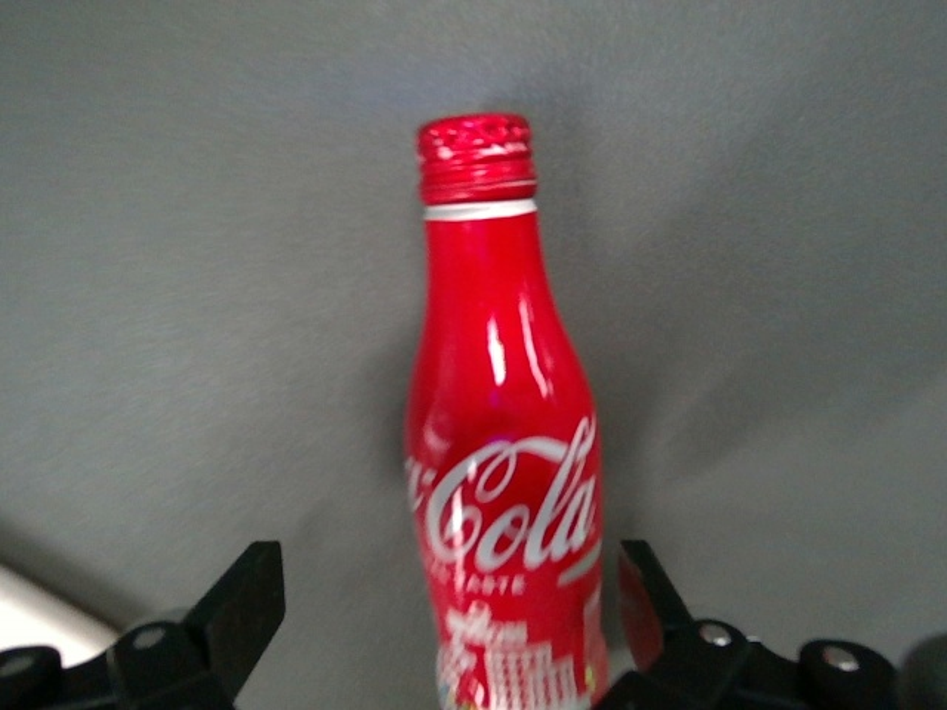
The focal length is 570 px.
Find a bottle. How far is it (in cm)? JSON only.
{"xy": [500, 429], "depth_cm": 12.5}
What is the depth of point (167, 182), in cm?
15.3
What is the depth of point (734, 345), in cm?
16.5
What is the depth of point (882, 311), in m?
0.163
